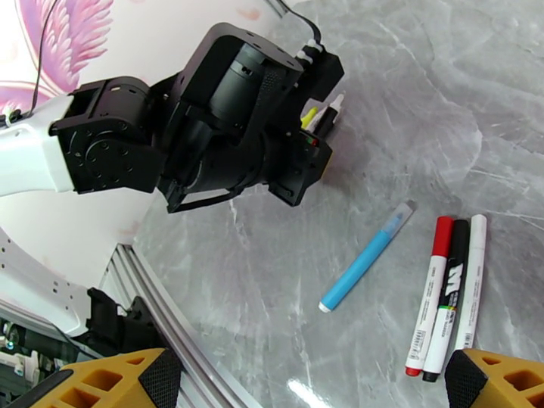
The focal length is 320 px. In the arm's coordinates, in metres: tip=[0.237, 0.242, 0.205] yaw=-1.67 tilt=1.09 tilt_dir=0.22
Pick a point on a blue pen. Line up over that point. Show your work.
Blue pen: at (379, 243)
Going straight down, the gripper lands at: (428, 369)
Gap right in the picture ≈ -0.036 m
Gap up in the picture ≈ 0.126 m
Picture right, in the arm's axes = (cos(yaw), sin(yaw)) = (cos(-1.67), sin(-1.67)) = (-0.099, -0.995)
Picture up, in the arm's axes = (-sin(yaw), cos(yaw)) = (0.995, -0.099)
Move = gap right × picture right + gap up × picture up = -0.036 × (-0.099, -0.995) + 0.126 × (0.995, -0.099) = (0.129, 0.023) m
Target = tip + move = (0.237, 0.242) + (0.129, 0.023) = (0.366, 0.265) m
Distance to move = √(0.129² + 0.023²) = 0.131 m
Already lined up (within 0.02 m)? 0.131 ≥ 0.02, so no
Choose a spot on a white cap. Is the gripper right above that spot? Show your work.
White cap: at (477, 222)
Going straight down, the gripper lands at: (428, 369)
Gap right in the picture ≈ 0.062 m
Gap up in the picture ≈ 0.120 m
Picture right, in the arm's axes = (cos(yaw), sin(yaw)) = (cos(-1.67), sin(-1.67)) = (-0.099, -0.995)
Picture up, in the arm's axes = (-sin(yaw), cos(yaw)) = (0.995, -0.099)
Move = gap right × picture right + gap up × picture up = 0.062 × (-0.099, -0.995) + 0.120 × (0.995, -0.099) = (0.113, -0.074) m
Target = tip + move = (0.237, 0.242) + (0.113, -0.074) = (0.350, 0.168) m
Distance to move = √(0.113² + (-0.074)²) = 0.135 m
Lined up (within 0.02 m)? 0.135 ≥ 0.02, so no
